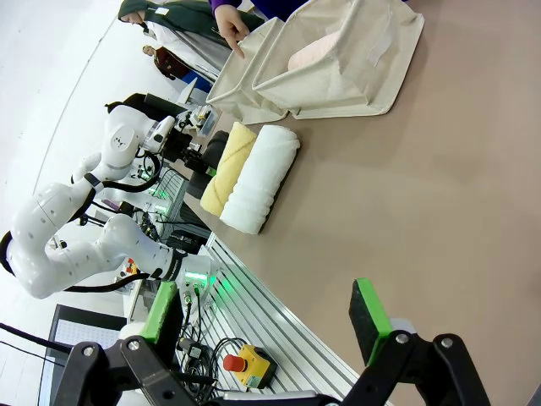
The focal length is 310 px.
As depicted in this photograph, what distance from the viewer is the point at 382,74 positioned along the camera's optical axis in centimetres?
40.4

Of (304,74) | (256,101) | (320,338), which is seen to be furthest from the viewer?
(256,101)

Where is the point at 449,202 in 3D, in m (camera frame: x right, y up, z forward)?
(0.190, 0.007, 0.290)

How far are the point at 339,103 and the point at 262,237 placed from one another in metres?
0.279

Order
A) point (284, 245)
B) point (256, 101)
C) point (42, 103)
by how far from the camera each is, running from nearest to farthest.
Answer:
point (284, 245) → point (256, 101) → point (42, 103)

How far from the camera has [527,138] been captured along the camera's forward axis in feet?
0.744

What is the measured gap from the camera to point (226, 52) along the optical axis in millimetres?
1826

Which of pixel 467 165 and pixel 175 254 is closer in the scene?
pixel 467 165

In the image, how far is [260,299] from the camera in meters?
0.766

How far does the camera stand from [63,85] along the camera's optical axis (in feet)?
13.206

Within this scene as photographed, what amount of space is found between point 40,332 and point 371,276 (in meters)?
4.336

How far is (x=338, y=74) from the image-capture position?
0.373 meters

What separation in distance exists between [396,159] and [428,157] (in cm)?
4.9

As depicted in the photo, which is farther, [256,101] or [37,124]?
[37,124]

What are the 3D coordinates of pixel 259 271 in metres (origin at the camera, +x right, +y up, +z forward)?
(-0.021, -0.112, 0.540)

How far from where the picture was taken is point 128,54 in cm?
446.8

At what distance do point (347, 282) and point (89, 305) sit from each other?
4.419m

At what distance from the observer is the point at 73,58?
13.045 feet

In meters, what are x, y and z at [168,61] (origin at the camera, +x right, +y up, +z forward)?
(-1.678, 2.415, 4.405)

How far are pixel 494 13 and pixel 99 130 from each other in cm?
549.4

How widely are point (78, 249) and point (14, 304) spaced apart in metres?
3.872

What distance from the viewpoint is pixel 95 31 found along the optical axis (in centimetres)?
405.0

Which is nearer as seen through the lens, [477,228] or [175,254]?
[477,228]
